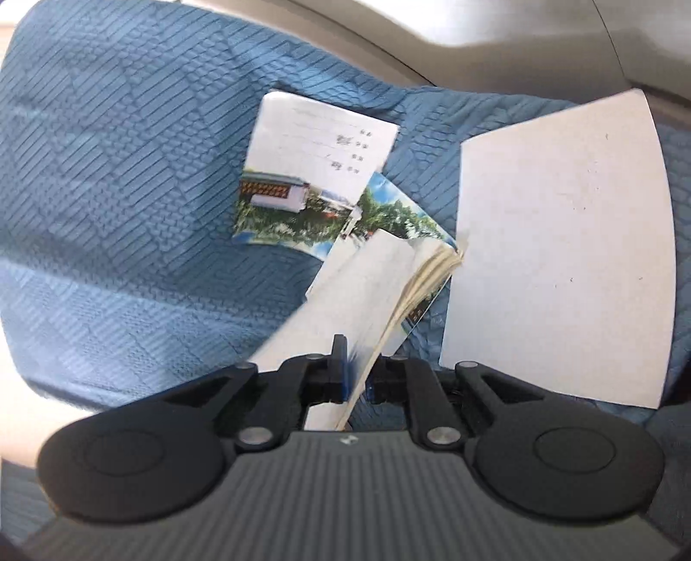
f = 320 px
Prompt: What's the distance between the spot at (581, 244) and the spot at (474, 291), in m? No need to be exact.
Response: 0.09 meters

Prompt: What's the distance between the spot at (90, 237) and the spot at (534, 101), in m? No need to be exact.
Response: 0.46 meters

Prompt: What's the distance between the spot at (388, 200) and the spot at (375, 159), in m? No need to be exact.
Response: 0.05 meters

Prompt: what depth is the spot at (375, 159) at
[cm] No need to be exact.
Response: 32 centimeters

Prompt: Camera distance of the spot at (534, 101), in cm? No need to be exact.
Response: 20 centimeters

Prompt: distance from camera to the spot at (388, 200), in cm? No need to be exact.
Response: 32 centimeters

